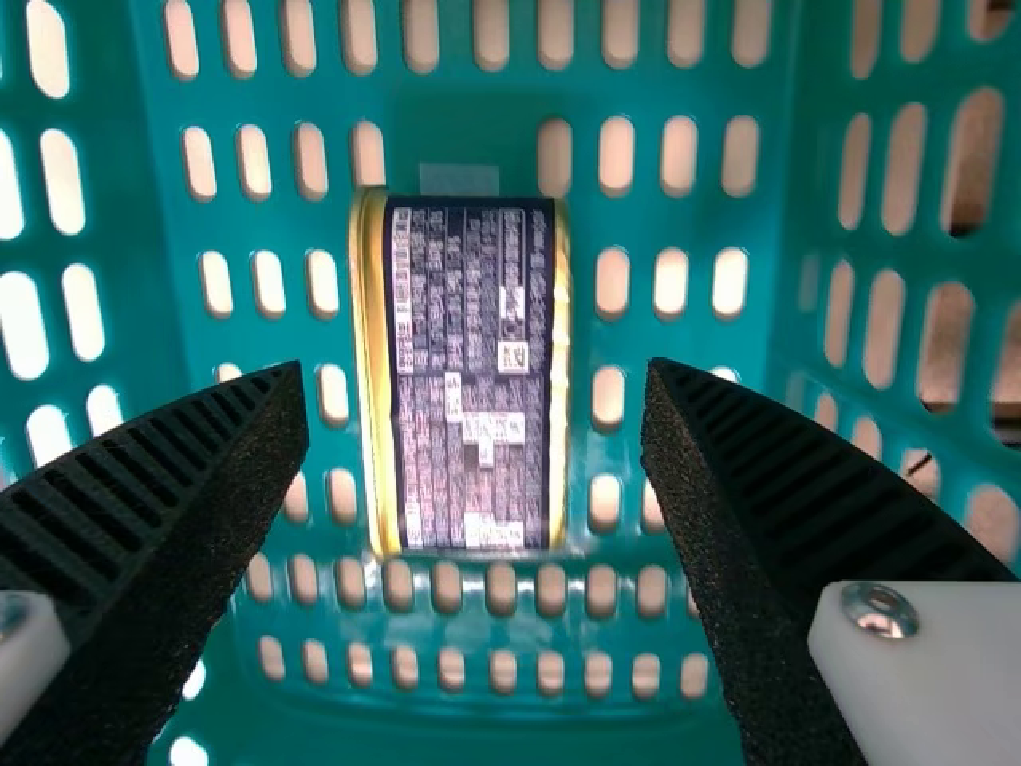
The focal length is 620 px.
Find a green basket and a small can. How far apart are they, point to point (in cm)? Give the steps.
Green basket: at (809, 256), depth ≈ 17.6 cm
Small can: at (458, 280), depth ≈ 14.5 cm
Offset in the image plane ≈ 9.8 cm
Depth offset = 17.6 − 14.5 = 3.1 cm
Straight-line distance = √(offset in the image plane² + depth offset²) = √(9.8² + 3.1²) = 10.3 cm
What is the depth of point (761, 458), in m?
0.099
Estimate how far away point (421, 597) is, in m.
0.235
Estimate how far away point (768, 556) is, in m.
0.080
